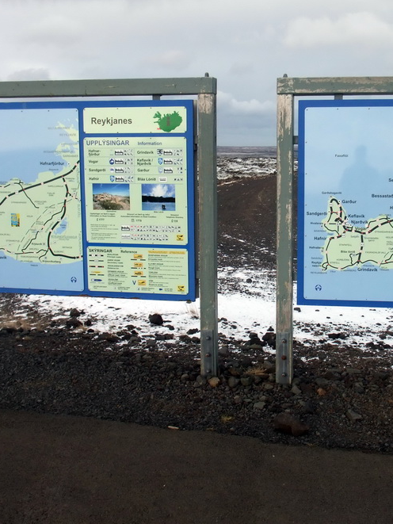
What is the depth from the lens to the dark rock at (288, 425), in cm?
403.1
